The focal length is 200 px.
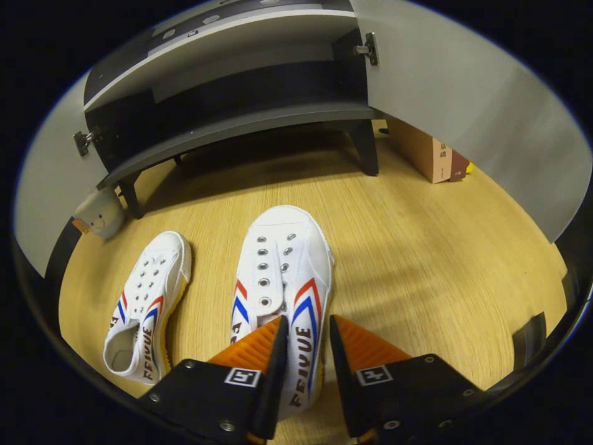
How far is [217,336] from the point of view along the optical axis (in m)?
0.149

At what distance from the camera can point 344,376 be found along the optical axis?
0.062 metres

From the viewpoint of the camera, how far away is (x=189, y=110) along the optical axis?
36.9 cm

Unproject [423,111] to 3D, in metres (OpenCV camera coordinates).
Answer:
(0.106, -0.109, 0.118)

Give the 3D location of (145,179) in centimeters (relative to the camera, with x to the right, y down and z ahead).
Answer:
(-47.6, -15.5, 47.8)

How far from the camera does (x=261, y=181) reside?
32.6cm

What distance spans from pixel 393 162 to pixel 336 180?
0.420 feet

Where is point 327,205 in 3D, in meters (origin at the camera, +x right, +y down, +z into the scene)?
(0.041, -0.025, 0.259)

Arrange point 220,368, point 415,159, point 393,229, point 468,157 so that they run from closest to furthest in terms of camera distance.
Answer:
1. point 220,368
2. point 468,157
3. point 393,229
4. point 415,159

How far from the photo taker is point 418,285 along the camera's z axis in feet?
0.516

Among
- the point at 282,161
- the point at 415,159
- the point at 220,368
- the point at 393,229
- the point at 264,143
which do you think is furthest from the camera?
the point at 264,143

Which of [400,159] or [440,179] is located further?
[400,159]

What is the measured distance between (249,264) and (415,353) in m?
0.171

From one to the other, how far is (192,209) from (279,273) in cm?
23.5

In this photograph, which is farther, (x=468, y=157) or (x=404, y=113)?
(x=404, y=113)

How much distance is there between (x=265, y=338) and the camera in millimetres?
102

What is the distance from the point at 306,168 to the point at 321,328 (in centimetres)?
29.0

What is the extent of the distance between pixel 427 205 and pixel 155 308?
350 mm

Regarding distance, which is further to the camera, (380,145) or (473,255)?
(380,145)

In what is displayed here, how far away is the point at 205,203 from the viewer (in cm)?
30.9

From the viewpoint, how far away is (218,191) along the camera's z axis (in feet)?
1.077

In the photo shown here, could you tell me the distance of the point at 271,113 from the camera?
0.233 m

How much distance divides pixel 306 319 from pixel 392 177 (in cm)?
27.3
